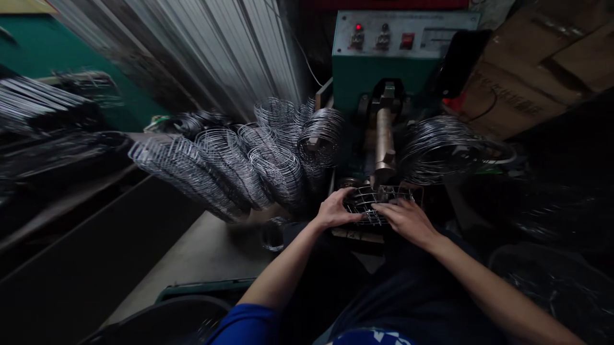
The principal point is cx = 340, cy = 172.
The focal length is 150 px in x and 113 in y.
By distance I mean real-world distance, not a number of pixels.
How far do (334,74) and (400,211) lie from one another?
531mm

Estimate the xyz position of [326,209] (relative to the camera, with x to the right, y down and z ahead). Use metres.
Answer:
(-0.034, 0.117, 0.357)

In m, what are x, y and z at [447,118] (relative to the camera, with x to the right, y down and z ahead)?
(0.326, -0.215, 0.456)

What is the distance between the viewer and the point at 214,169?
2.245 feet

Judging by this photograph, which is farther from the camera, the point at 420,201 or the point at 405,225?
the point at 420,201

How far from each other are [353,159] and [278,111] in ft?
1.747

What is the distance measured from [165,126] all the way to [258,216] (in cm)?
111.2

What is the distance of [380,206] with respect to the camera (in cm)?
34.7

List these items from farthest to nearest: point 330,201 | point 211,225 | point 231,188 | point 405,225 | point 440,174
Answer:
point 211,225 > point 231,188 > point 440,174 > point 330,201 > point 405,225

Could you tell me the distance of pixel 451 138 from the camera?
1.280ft

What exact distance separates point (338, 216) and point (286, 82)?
124.6cm

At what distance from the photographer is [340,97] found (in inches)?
19.87

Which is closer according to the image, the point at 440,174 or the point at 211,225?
the point at 440,174

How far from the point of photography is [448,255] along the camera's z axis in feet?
0.887

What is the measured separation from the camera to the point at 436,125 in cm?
44.8

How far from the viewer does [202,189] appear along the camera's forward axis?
2.337ft

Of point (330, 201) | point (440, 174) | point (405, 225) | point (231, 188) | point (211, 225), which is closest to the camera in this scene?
point (405, 225)

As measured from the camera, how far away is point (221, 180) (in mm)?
759

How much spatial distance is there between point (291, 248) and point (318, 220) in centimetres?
8.7

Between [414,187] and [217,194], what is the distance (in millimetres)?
1113

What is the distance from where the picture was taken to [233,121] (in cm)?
137.3

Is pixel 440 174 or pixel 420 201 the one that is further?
pixel 420 201

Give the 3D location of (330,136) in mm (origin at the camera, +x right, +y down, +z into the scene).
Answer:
(-29, -139, 445)
